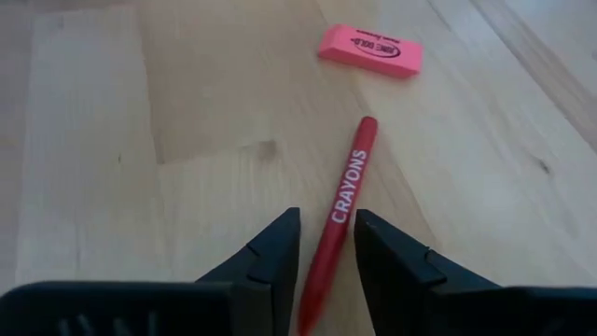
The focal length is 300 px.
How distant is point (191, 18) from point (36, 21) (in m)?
0.070

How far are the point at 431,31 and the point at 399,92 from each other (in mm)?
50

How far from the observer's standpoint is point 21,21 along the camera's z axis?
0.139 metres

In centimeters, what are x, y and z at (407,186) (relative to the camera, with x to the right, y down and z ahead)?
(4.2, 0.6, 12.1)

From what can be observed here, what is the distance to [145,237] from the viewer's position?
103 mm

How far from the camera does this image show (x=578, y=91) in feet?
0.502

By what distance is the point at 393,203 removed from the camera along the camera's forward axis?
117 mm

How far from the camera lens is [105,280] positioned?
0.315 feet

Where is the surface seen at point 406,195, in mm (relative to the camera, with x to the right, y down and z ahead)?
(41, 10, 119)

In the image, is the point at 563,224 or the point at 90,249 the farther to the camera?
the point at 563,224

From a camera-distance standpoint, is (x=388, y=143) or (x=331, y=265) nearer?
(x=331, y=265)

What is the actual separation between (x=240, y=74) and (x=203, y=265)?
3.31 inches

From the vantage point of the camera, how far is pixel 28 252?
0.320 ft

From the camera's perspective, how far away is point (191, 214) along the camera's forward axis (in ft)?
0.354

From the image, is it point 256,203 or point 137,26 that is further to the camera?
point 137,26

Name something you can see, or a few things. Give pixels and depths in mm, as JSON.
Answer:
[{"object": "red crayon", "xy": [337, 219], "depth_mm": 105}, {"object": "pink eraser", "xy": [369, 50], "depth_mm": 142}]

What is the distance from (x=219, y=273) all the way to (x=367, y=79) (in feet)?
0.374

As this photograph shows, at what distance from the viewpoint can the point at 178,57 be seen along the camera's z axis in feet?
0.453
